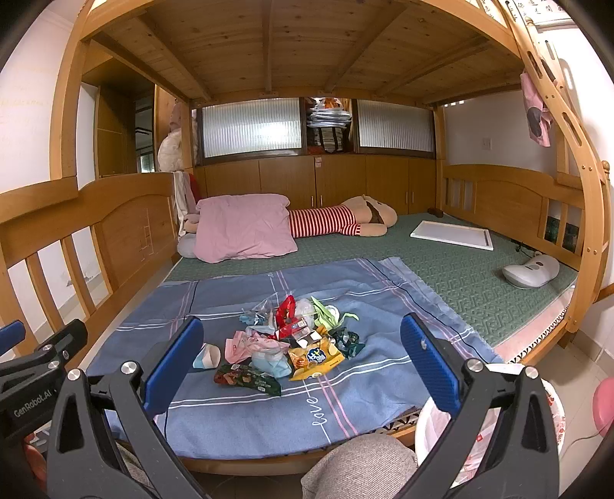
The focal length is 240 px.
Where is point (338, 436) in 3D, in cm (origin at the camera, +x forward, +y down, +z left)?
(29.2, 30.5, -5.5)

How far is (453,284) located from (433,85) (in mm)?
1316

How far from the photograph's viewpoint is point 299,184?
160.6cm

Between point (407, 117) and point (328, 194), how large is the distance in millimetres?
963

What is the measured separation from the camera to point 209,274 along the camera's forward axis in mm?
936

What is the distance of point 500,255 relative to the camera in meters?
0.885

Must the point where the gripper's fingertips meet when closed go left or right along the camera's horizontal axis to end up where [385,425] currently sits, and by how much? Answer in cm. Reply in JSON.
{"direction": "right", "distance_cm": 13.5}

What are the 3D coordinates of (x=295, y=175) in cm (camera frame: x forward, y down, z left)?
(158.6, -50.4, 6.3)

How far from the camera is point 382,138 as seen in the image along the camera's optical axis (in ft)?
5.314

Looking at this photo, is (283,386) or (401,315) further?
(401,315)

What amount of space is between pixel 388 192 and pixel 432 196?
1.467 ft

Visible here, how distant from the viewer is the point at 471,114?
1.212 m

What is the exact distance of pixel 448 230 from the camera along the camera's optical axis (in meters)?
1.280

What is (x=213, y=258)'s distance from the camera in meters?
1.044

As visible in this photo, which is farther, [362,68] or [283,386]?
[362,68]

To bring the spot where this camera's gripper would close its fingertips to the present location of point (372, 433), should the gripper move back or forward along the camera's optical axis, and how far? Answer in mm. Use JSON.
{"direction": "forward", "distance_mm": 163}

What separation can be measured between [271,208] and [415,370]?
104.6 cm

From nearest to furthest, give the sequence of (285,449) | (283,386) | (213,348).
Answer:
(285,449) → (283,386) → (213,348)

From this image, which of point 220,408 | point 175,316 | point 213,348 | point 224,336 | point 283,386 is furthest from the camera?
point 175,316

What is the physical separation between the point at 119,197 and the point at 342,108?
5.788ft

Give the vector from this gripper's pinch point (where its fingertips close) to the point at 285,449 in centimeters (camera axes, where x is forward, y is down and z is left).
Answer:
(14.6, 28.4, 3.2)

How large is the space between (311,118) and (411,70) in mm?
915

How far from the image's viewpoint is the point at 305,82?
4.070 ft

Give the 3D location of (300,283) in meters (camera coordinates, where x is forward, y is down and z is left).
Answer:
(0.823, 0.121, 0.015)

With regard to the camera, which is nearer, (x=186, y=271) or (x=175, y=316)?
(x=175, y=316)

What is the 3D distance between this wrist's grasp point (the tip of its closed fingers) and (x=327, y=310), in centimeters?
45.6

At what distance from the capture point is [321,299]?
0.714 metres
